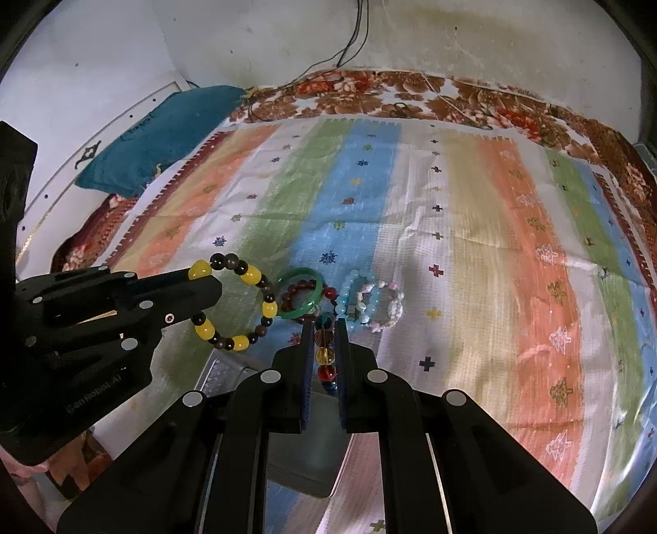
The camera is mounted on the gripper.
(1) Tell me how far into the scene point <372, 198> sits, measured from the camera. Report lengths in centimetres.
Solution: 38.9 cm
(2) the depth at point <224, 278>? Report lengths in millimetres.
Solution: 340 mm
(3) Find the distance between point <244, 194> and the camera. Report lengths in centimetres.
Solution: 45.9 cm
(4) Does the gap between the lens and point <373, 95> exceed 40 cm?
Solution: yes
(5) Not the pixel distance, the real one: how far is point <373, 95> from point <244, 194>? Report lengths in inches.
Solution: 21.5 in
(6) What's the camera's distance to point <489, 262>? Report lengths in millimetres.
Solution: 283 mm
